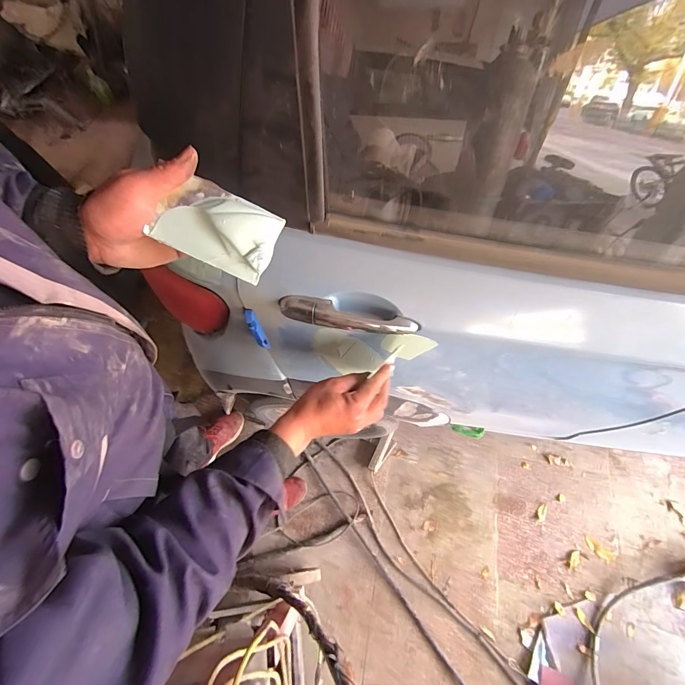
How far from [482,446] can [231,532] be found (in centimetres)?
120.5

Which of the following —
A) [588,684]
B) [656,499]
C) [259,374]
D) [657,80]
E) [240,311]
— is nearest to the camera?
[240,311]

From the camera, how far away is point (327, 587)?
1191 millimetres

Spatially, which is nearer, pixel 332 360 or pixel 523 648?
pixel 332 360

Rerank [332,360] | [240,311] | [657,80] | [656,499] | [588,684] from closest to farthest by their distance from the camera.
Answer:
[240,311] < [332,360] < [588,684] < [656,499] < [657,80]

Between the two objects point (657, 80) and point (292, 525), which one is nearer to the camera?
point (292, 525)

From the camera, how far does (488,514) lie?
127.6cm

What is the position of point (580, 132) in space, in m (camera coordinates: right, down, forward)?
(0.682, -0.602, 1.021)

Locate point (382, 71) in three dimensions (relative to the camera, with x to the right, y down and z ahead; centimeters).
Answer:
(14.1, -94.5, 124.1)

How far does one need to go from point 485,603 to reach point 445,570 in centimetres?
15.1

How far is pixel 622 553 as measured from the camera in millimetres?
1204

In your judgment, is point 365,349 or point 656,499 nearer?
point 365,349

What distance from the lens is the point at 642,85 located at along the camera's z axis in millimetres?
1749

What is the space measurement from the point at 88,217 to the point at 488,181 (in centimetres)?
87.8

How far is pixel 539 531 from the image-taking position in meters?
1.245

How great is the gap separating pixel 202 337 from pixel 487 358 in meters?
0.580

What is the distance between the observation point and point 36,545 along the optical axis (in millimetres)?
204

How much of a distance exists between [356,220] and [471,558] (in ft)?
4.075

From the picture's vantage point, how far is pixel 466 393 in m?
0.716

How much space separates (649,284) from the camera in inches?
18.17

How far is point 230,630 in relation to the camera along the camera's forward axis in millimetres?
673

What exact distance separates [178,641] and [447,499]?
1.167 metres

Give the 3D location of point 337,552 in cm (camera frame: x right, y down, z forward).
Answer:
(-1.7, 72.5, 123.2)
